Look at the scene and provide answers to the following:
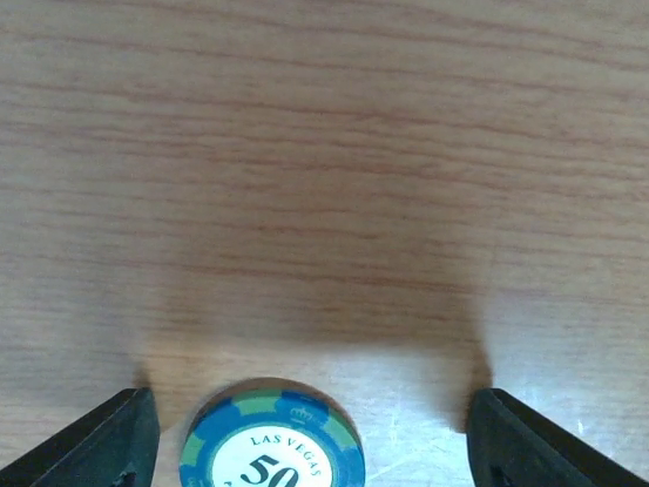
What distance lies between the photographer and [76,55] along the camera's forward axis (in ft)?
0.249

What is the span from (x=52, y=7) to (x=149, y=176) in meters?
0.031

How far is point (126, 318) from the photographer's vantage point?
0.089 m

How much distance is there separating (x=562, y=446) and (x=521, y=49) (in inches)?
2.45

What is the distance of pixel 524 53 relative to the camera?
0.253 ft

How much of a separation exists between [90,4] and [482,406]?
9.9 cm

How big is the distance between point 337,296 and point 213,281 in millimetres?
24

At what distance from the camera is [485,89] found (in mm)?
78

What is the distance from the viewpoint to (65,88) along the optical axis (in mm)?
77

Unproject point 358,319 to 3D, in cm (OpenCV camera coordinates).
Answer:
(0.7, 1.5, 9.0)

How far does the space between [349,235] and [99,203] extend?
0.046m

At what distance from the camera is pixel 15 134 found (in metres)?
0.079

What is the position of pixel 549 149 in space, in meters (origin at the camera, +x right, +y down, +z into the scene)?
(0.039, -0.016, 0.081)

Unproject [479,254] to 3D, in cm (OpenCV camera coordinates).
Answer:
(2.9, 0.2, 8.7)

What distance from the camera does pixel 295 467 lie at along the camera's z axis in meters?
0.095

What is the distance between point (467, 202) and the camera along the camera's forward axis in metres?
0.084

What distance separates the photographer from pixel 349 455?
0.095 meters

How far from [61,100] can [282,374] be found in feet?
0.214
